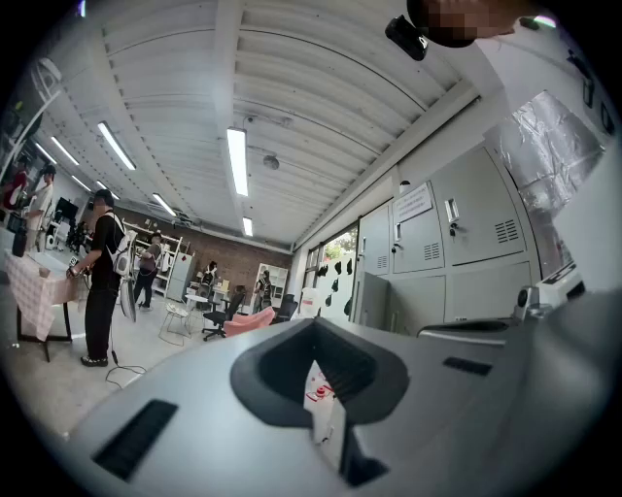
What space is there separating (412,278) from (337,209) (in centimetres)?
215.4

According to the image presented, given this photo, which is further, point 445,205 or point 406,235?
point 406,235

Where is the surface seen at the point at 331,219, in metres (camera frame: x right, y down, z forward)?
(0.395, -0.584, 2.887)

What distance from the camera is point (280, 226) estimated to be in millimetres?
4208

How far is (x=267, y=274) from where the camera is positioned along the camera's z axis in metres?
4.269

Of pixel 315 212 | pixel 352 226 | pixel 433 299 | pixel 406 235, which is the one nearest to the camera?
pixel 433 299

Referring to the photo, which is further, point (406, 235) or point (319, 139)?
point (319, 139)

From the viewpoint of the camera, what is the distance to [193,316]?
111.79 inches

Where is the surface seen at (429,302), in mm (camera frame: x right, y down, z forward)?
(451, 207, 460)

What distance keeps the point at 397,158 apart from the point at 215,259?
542.0 cm

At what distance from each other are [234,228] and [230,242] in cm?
49.8

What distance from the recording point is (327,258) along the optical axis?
11.551 feet

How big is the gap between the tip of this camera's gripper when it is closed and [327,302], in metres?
2.970

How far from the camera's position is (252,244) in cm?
497.0

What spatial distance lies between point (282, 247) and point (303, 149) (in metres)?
4.017

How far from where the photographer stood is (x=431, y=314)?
43.3cm

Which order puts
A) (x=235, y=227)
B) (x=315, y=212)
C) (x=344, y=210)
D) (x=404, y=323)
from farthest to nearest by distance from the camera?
1. (x=235, y=227)
2. (x=315, y=212)
3. (x=344, y=210)
4. (x=404, y=323)

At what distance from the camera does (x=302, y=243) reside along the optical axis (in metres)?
4.498

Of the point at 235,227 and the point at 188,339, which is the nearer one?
the point at 188,339

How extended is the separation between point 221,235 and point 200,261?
114.6 cm

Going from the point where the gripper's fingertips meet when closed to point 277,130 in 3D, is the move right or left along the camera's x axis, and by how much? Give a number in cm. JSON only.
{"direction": "left", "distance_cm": 42.1}

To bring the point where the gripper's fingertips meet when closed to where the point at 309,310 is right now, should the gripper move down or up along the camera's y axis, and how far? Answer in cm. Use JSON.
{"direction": "down", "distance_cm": 89.6}

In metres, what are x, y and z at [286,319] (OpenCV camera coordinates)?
(-0.493, 1.354, 2.609)

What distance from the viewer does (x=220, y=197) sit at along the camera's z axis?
3026mm

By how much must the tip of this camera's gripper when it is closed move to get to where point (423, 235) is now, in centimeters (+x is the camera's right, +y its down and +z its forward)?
(48.8, -11.4, 45.4)

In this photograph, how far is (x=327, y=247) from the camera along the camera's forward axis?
12.211ft

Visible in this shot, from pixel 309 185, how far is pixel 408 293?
7.427ft
